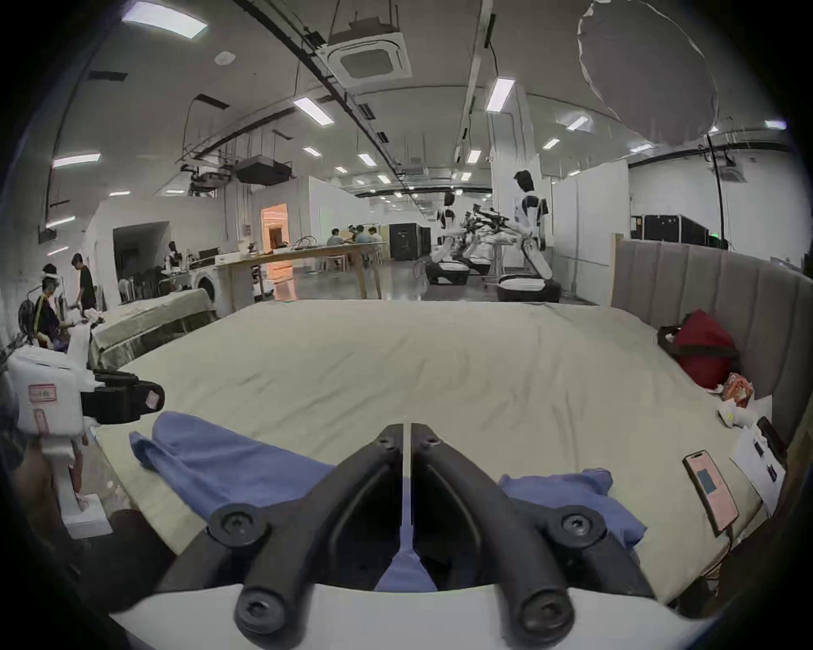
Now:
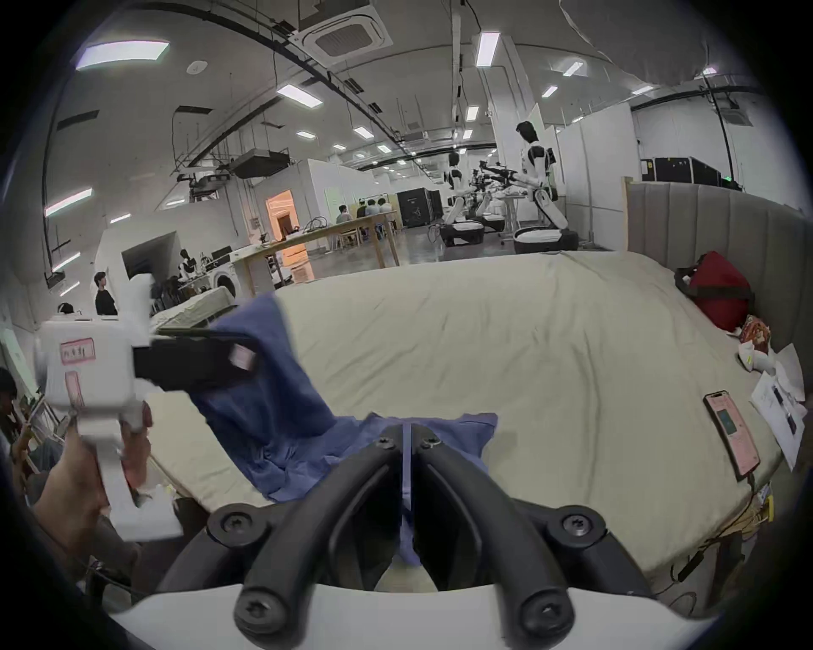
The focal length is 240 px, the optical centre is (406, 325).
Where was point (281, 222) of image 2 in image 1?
[272, 234]
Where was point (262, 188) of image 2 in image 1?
[260, 197]
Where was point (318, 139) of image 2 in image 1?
[323, 157]
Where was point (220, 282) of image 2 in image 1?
[201, 283]
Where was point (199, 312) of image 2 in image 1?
[175, 311]
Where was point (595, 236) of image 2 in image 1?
[578, 288]
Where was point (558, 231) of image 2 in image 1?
[542, 281]
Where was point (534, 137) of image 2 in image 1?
[530, 187]
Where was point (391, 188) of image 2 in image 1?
[384, 219]
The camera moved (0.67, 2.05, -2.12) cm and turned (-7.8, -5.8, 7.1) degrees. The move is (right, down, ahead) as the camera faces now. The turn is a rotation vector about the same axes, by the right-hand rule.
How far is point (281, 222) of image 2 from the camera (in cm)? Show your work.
Same point in image 1: (272, 234)
Lens distortion: too large to triangulate
Estimated depth: about 667.0 cm
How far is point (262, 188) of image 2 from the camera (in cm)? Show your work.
Same point in image 1: (260, 197)
Lens distortion: too large to triangulate
Estimated depth: about 605.3 cm
